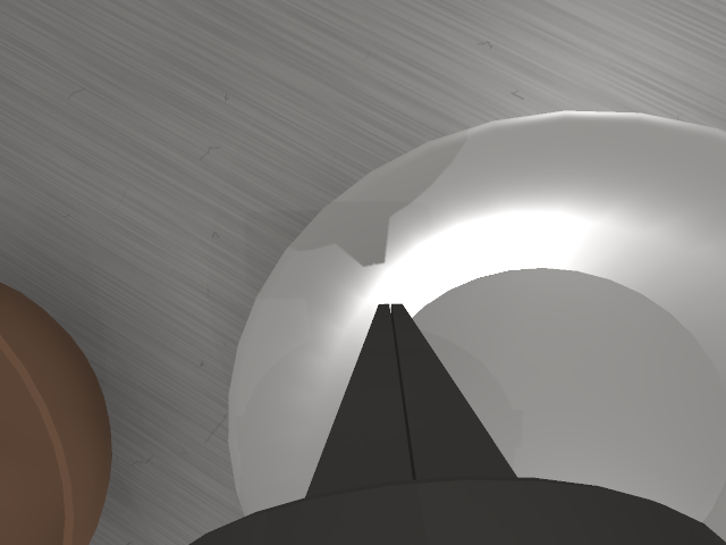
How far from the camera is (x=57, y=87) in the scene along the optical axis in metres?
0.16

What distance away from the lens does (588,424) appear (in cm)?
13.8

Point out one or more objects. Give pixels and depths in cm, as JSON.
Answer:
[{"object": "plate", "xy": [516, 305], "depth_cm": 13.6}]

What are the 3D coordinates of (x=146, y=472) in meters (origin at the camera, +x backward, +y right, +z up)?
(-0.181, -0.087, -0.081)

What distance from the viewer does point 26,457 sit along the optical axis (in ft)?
0.61

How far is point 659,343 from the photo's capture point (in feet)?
0.43

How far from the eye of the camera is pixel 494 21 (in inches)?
5.06

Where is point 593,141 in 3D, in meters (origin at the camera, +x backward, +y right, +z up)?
(-0.109, 0.056, 0.032)

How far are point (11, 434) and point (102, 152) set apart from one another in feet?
0.41

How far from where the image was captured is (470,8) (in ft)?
0.42

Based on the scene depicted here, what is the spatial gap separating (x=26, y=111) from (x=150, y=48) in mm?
56

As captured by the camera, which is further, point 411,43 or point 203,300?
point 203,300

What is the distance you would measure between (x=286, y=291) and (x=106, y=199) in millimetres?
84

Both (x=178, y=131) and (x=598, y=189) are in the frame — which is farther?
(x=178, y=131)

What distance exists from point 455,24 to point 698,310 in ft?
0.35

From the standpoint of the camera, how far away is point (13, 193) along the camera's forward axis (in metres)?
0.17

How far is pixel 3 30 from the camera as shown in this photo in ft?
0.53

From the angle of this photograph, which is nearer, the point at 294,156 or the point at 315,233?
the point at 315,233
